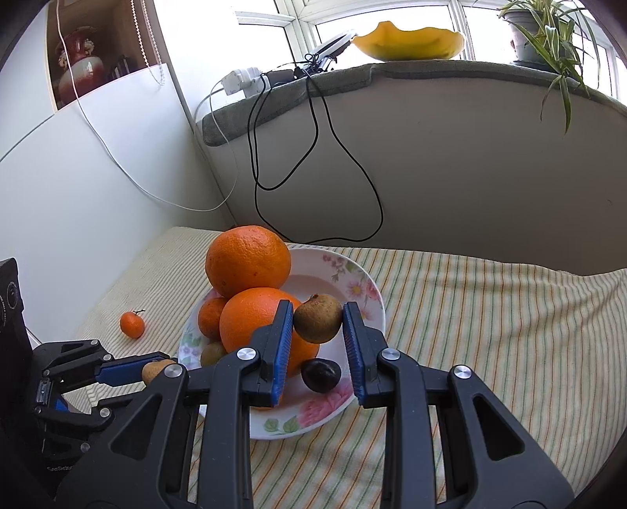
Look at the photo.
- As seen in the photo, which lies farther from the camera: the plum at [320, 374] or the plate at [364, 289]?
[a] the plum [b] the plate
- b
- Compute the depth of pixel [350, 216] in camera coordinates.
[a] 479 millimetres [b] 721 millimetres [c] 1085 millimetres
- a
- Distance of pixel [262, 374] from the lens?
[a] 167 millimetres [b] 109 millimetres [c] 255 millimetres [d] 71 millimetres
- d
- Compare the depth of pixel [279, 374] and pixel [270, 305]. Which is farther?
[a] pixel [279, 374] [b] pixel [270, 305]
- b
